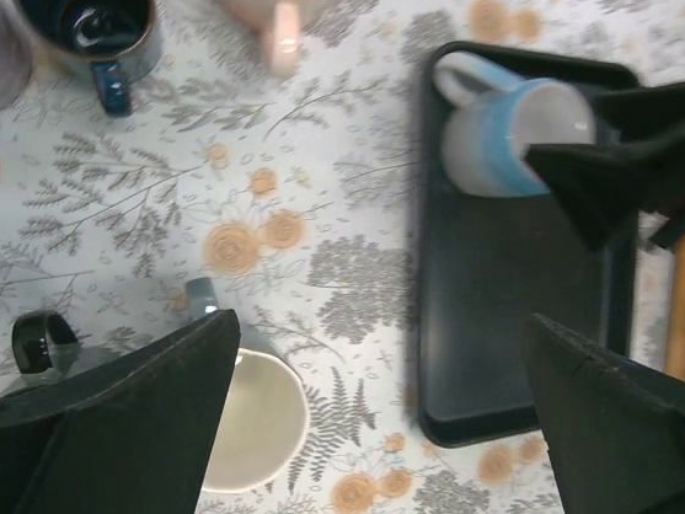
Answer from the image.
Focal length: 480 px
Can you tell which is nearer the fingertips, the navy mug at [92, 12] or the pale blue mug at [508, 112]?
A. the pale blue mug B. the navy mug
A. the pale blue mug
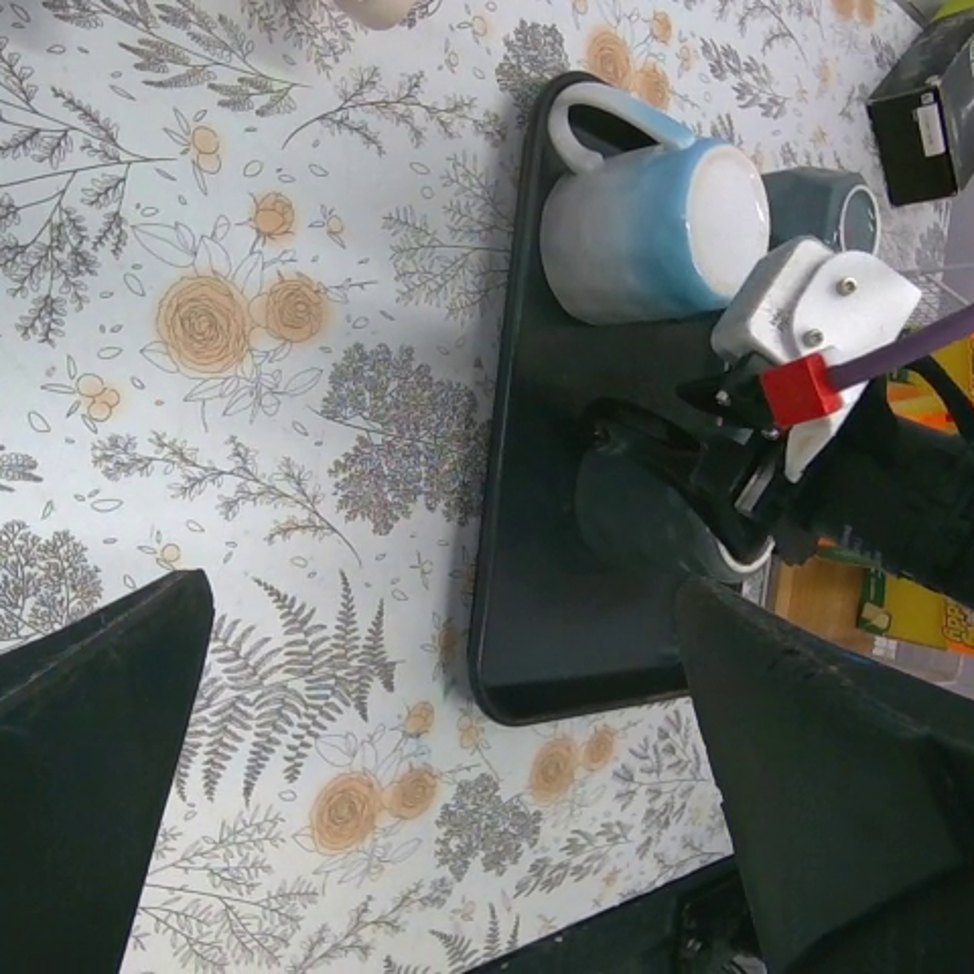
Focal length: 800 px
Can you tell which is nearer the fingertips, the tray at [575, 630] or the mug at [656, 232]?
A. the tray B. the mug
B. the mug
